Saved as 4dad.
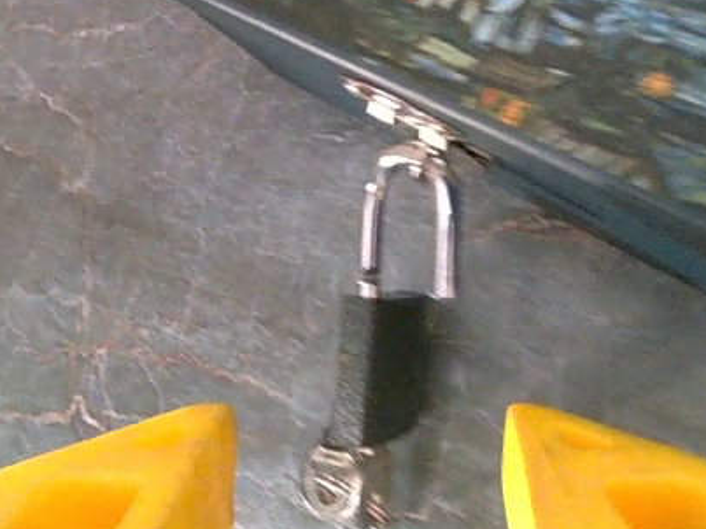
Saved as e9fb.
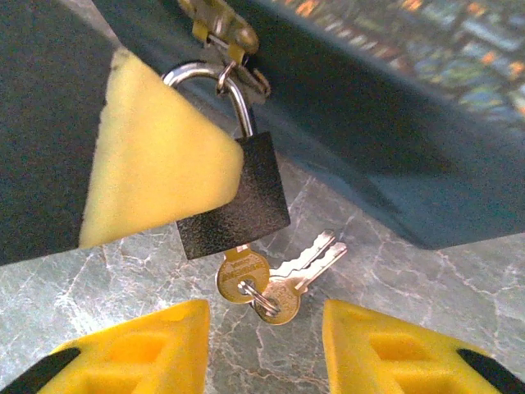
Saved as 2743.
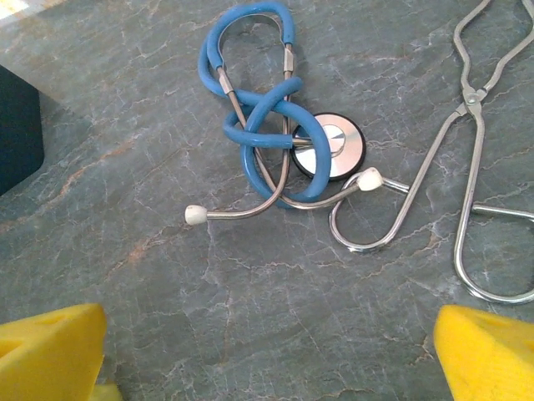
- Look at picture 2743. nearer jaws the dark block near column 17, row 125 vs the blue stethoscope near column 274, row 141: The blue stethoscope
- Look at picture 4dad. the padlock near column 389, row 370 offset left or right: 4 mm right
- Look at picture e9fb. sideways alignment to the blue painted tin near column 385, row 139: 26 mm right
